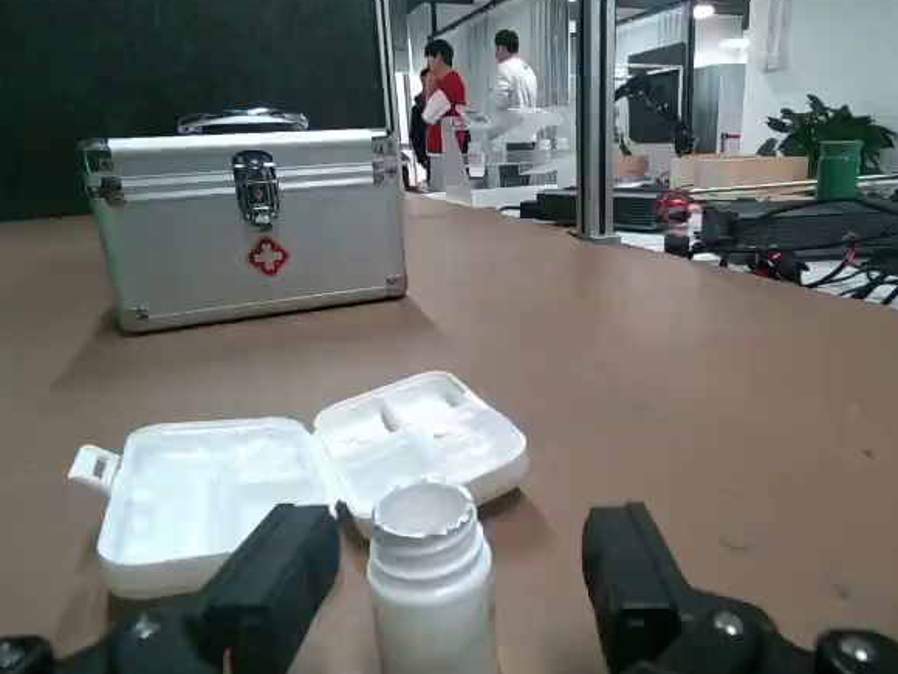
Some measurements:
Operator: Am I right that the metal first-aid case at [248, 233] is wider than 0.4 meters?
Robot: no
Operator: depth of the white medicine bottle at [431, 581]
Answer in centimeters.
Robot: 14.4
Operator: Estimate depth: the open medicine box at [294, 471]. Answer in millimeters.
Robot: 255
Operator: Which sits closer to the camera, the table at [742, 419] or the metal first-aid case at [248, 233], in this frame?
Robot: table
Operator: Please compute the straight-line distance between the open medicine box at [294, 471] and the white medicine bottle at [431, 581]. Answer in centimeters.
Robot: 13.1
